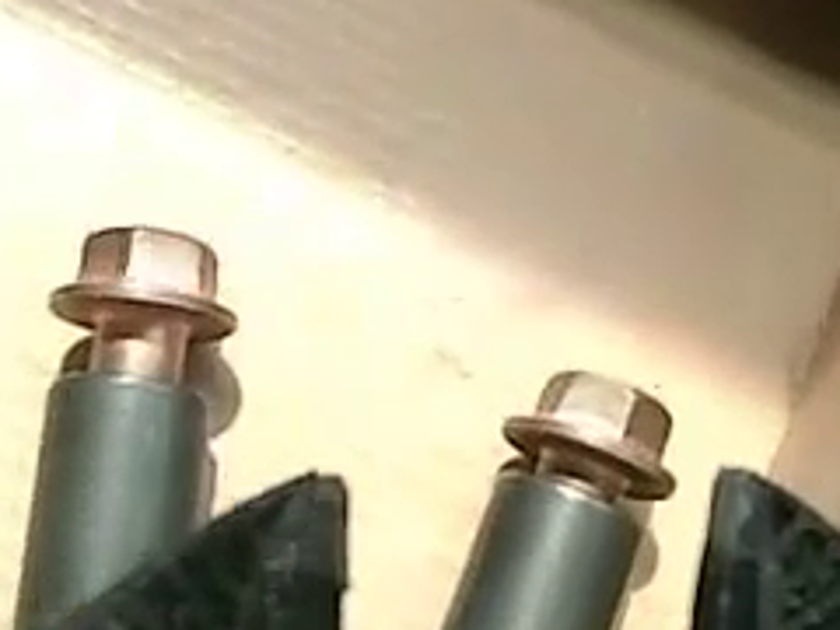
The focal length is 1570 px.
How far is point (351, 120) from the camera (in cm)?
20.1
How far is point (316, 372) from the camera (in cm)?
18.9
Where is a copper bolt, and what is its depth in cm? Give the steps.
Position in the image: (145, 292)
Opposite edges: (50, 304), (222, 304)
Apparent size = 222 − 50 = 172 px
Physical size ≈ 1.9 cm
Distance from the camera = focal length × physical size / apparent size = 1570 × 1.9 / 172 = 17.3 cm
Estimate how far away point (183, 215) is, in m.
0.19
